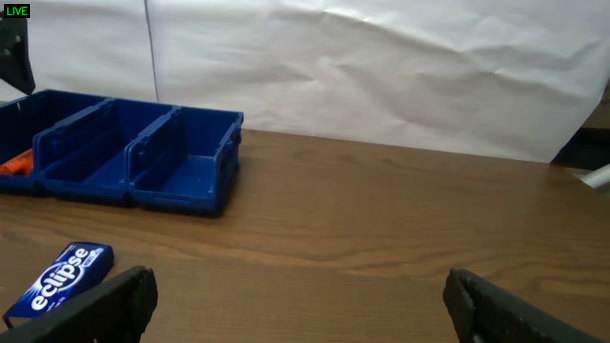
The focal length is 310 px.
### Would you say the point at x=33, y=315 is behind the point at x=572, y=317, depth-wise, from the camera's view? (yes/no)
no

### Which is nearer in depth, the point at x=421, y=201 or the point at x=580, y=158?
point at x=421, y=201

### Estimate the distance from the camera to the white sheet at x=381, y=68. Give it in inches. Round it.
21

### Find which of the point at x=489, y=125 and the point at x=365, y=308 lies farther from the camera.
point at x=489, y=125

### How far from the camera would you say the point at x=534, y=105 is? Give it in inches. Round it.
23

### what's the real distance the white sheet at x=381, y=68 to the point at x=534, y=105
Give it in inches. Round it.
12

